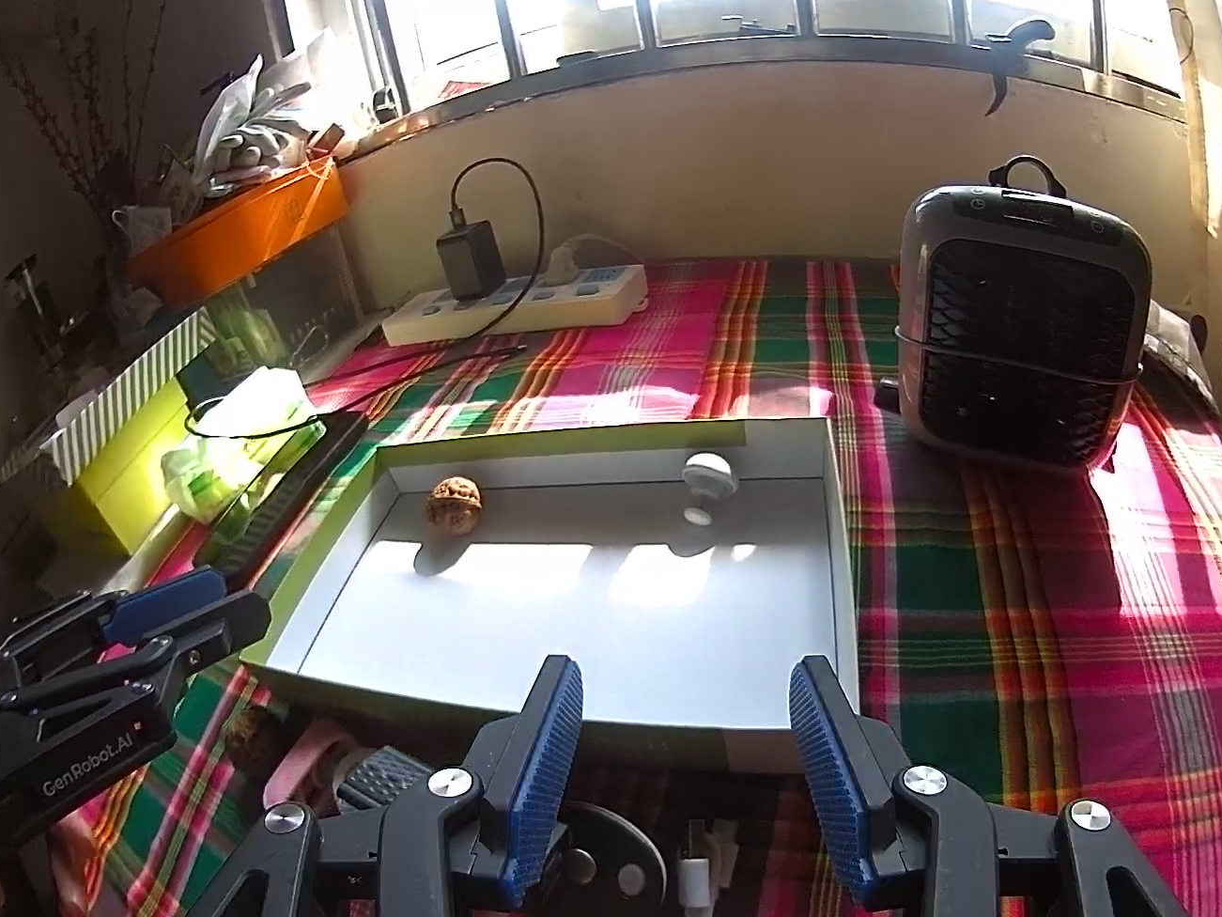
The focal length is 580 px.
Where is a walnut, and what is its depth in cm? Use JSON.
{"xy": [452, 507], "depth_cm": 26.7}
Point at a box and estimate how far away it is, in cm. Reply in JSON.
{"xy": [415, 630], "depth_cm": 23.9}
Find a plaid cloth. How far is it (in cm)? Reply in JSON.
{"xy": [1125, 634], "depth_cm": 18.4}
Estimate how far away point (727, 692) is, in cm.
20.0
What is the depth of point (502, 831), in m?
0.071
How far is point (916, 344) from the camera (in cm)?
23.9
